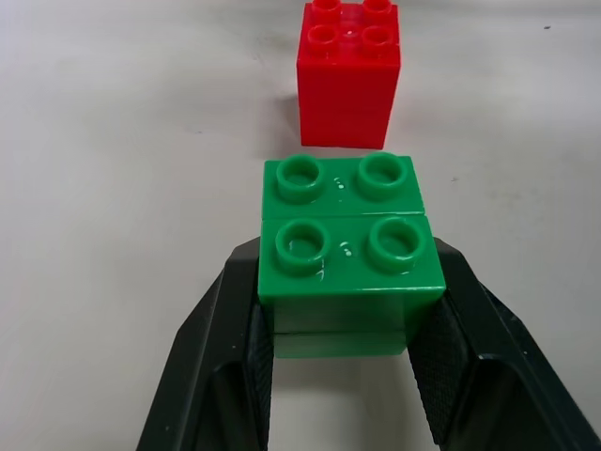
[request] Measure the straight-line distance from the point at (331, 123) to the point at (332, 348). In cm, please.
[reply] Just about 7.7 cm.
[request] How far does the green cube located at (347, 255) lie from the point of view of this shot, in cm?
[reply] Its depth is about 7.0 cm.
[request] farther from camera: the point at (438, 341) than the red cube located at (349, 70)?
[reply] no
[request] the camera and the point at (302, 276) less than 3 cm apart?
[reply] no
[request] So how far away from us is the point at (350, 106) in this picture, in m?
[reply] Estimated at 0.122 m.
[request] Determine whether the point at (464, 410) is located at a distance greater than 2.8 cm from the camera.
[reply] yes
